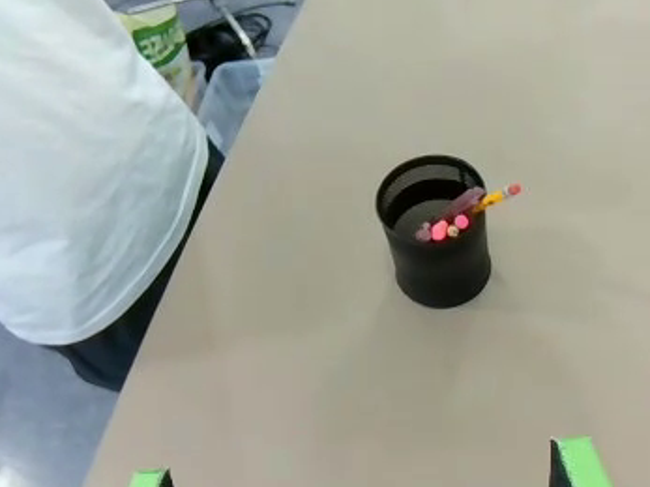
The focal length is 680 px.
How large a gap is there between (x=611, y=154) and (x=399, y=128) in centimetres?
21.2

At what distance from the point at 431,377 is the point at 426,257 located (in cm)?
10.2

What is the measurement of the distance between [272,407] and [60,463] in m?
1.347

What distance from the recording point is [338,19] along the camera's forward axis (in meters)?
0.801

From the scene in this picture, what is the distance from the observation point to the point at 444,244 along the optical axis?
1.574 feet

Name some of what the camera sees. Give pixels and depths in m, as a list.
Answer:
- pen holder (435, 231): 0.466 m

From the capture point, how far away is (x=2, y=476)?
1.656m

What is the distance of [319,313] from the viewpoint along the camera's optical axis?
58.4 cm

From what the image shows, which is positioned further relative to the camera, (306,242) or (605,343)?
(306,242)

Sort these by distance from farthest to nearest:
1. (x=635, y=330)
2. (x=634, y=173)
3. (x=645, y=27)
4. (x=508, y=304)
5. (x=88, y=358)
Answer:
(x=88, y=358) > (x=645, y=27) > (x=634, y=173) > (x=508, y=304) > (x=635, y=330)

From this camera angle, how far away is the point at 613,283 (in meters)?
0.531

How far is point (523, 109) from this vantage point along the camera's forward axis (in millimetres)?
656

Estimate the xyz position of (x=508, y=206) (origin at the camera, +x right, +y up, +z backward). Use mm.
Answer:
(165, 34, -597)

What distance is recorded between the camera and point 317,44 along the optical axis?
2.573 ft

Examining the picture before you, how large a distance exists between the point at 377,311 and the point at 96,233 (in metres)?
0.334

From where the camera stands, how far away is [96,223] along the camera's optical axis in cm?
71.2

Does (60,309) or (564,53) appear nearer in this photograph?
(564,53)

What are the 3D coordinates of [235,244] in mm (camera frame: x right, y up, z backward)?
(-86, -1, -647)
